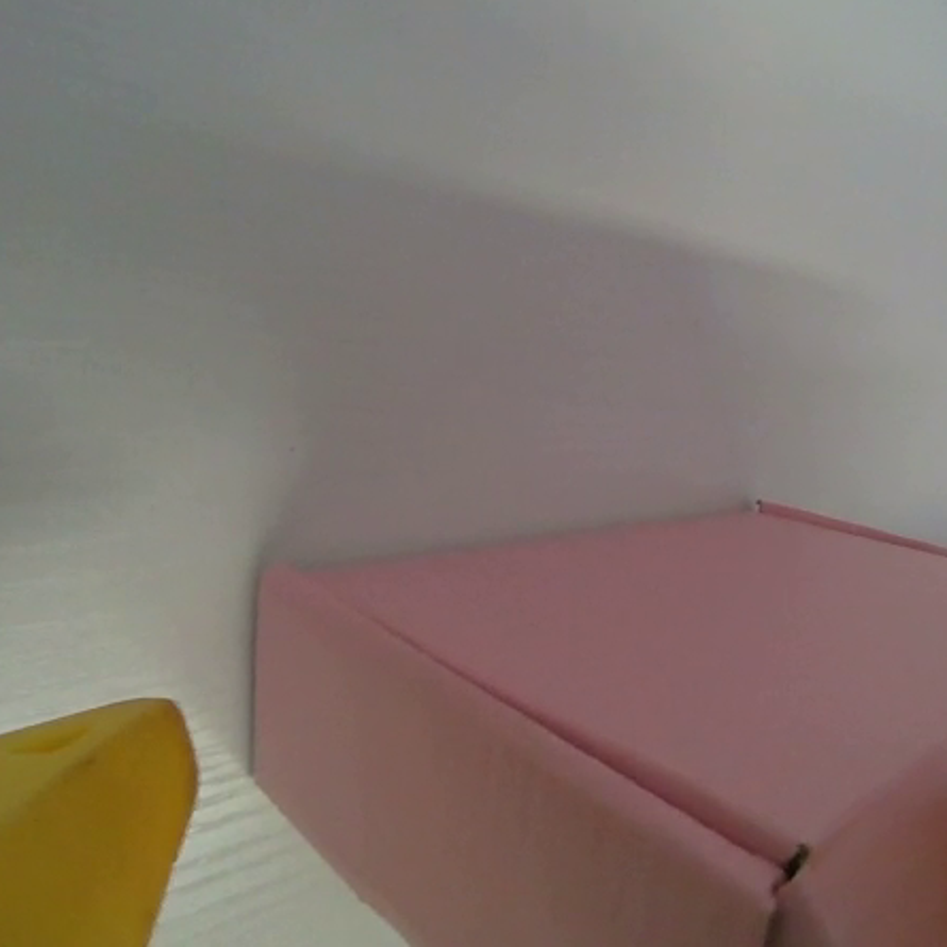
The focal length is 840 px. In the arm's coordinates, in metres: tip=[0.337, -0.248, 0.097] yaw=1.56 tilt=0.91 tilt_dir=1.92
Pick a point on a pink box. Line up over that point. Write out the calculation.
Pink box: at (709, 733)
Where the gripper would land: (612, 745)
Gap right in the picture ≈ 0.013 m
Gap up in the picture ≈ -0.003 m
Picture right, in the arm's axes = (cos(yaw), sin(yaw)) = (cos(1.56), sin(1.56)) = (0.011, 1.000)
Picture up, in the arm's axes = (-sin(yaw), cos(yaw)) = (-1.000, 0.011)
Move = gap right × picture right + gap up × picture up = 0.013 × (0.011, 1.000) + (-0.003) × (-1.000, 0.011) = (0.003, 0.013) m
New position = tip + move = (0.337, -0.248) + (0.003, 0.013) = (0.340, -0.235) m
Distance to move = √(0.003² + 0.013²) = 0.013 m
Lined up before the move (within 0.02 m)? 0.013 < 0.02, so yes
